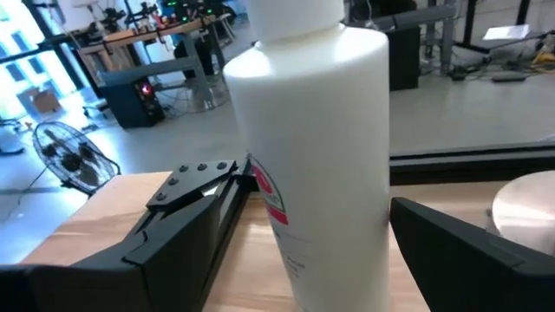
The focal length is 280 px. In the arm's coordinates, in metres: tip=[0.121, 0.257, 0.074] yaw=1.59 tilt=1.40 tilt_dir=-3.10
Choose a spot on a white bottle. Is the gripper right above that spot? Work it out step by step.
White bottle: at (307, 81)
Going straight down, the gripper lands at: (306, 207)
Gap right in the image ≈ 0.004 m
Gap up in the image ≈ -0.015 m (measured parallel to the ground, though from here the point appears above the landing spot)
Image right, in the arm's axes = (cos(yaw), sin(yaw)) = (cos(1.59), sin(1.59)) = (-0.019, 1.000)
Image up, in the arm's axes = (-sin(yaw), cos(yaw)) = (-1.000, -0.019)
Move = gap right × image right + gap up × image up = 0.004 × (-0.019, 1.000) + (-0.015) × (-1.000, -0.019) = (0.015, 0.004) m
Target = tip + move = (0.121, 0.257) + (0.015, 0.004) = (0.136, 0.261) m
Length of the move = √(0.015² + 0.004²) = 0.016 m
Lined up (within 0.02 m)? 0.016 < 0.02, so yes
